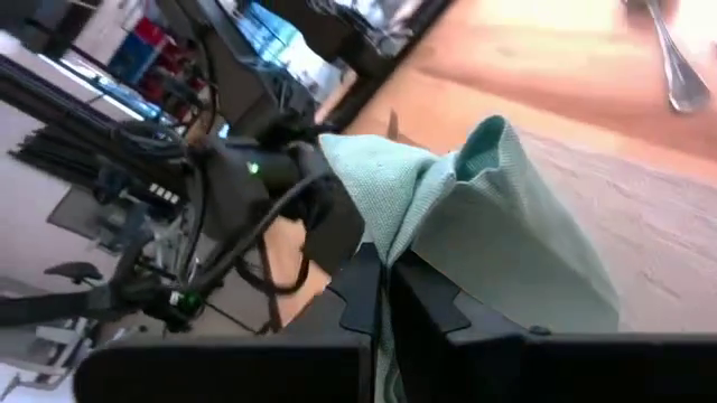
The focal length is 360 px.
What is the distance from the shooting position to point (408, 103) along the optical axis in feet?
1.95

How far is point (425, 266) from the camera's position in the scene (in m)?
0.09

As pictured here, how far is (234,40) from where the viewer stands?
0.34 m

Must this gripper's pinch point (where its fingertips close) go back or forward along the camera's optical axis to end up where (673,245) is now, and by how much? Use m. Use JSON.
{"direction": "forward", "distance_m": 0.116}

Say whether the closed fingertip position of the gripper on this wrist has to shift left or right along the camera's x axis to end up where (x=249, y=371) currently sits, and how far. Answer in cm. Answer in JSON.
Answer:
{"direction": "left", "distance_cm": 2.1}

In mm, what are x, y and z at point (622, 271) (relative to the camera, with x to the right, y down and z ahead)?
(174, 45, 238)

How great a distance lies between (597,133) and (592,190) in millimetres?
59

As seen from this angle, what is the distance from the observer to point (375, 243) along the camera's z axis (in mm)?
102

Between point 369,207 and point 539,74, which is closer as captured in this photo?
point 369,207

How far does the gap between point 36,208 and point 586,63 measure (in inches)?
132.78

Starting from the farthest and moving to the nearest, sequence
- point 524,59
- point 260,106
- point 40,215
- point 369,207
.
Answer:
point 40,215, point 524,59, point 260,106, point 369,207

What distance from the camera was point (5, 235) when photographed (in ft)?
8.38

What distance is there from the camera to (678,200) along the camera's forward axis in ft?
0.78

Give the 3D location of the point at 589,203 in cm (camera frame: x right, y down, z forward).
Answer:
(17.8, 0.0, 27.9)

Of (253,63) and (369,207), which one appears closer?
(369,207)

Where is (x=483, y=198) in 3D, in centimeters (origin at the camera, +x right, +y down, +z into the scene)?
(3.7, -0.1, 10.7)

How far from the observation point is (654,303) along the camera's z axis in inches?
8.52

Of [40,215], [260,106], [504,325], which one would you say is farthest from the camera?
[40,215]

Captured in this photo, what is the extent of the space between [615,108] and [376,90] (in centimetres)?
44.3

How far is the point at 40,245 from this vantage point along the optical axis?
2.66m

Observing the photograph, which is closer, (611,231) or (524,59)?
(611,231)

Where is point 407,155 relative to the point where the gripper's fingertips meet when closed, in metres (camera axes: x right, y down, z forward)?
(0.004, -0.033, 0.003)

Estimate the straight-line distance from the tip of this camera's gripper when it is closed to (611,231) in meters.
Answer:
0.22

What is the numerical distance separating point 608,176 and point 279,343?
1.046 feet

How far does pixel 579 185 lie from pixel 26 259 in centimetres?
356.4

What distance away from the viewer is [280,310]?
21.03 inches

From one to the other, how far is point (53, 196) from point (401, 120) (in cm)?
303.7
